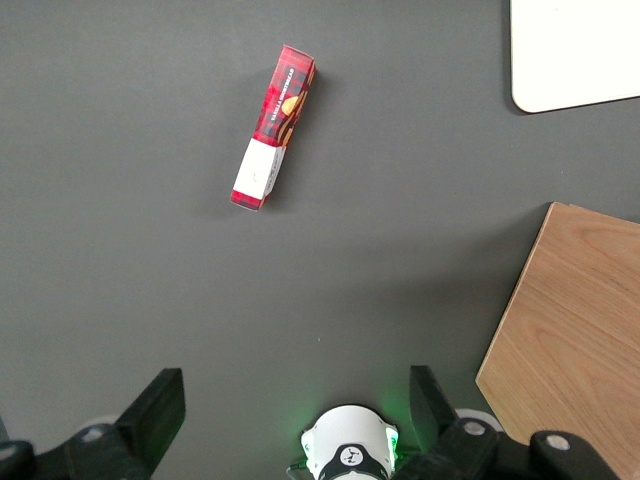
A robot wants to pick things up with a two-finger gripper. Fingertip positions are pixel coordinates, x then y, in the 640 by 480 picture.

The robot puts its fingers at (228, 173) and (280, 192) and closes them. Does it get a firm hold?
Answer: No

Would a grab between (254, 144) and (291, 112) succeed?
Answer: No

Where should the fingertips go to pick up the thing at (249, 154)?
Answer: [[251, 124], [290, 140]]

